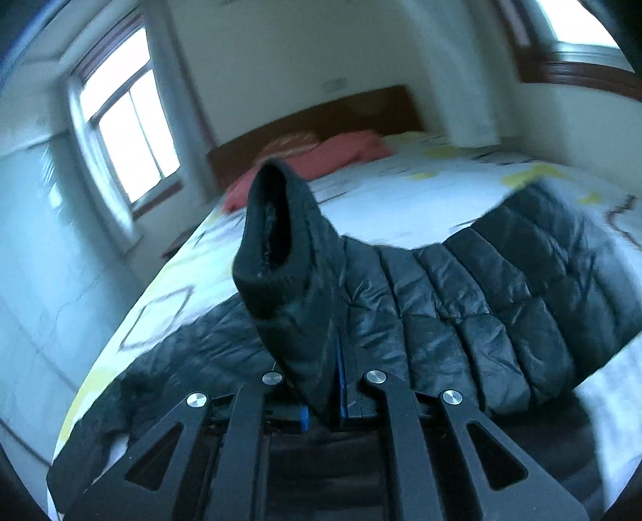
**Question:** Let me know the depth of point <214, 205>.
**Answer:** 171cm.

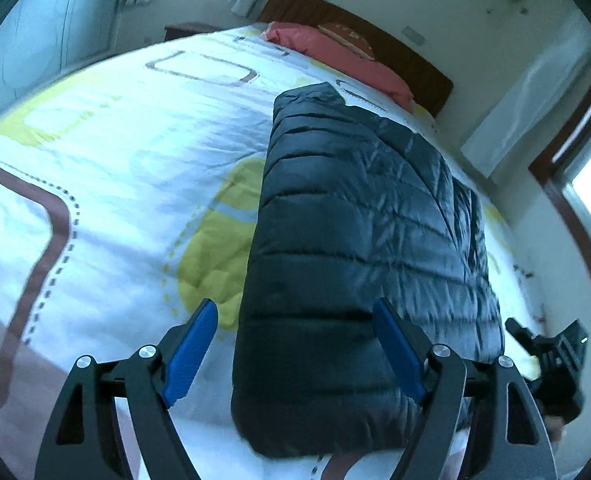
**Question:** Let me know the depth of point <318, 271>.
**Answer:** 13cm.

